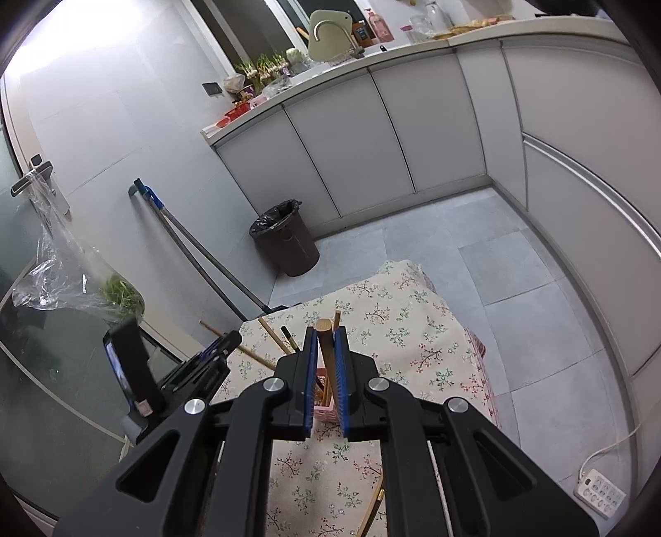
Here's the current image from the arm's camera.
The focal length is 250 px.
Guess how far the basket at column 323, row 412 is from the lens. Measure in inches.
about 13.7 in
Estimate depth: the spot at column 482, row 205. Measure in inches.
about 40.0 in
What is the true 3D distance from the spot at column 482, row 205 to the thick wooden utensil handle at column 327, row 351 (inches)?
about 48.0 in
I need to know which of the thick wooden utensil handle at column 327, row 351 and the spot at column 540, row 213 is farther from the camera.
the spot at column 540, row 213
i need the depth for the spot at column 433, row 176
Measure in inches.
about 43.0 in
